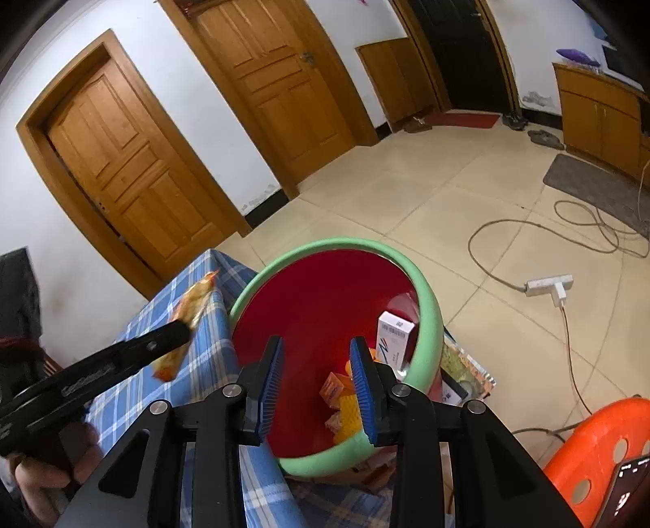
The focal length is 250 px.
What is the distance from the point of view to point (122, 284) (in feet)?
4.725

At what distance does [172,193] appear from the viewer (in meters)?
1.572

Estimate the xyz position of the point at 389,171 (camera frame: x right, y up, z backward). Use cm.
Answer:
(45.6, 69.5, -148.9)

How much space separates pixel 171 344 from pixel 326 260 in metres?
0.201

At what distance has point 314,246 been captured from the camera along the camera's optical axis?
0.294 metres

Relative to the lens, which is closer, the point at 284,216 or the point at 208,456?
the point at 208,456

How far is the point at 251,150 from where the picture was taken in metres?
1.516

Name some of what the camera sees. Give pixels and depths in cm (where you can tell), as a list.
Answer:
- bin [433, 321]: 15.9 cm
- white box [394, 335]: 32.7 cm
- orange plastic stool [601, 451]
- power strip [549, 286]

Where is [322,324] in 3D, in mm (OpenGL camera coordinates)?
(4, -70, -375)

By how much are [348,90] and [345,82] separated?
79 millimetres

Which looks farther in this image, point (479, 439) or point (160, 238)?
point (160, 238)

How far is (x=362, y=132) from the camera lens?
1911 millimetres

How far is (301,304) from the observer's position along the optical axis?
34.3cm

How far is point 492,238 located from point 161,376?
103.7cm

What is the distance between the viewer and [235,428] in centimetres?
6.5

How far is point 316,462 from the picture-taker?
0.429 feet

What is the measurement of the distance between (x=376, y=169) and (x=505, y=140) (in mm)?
988

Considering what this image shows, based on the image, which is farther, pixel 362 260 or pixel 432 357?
pixel 362 260
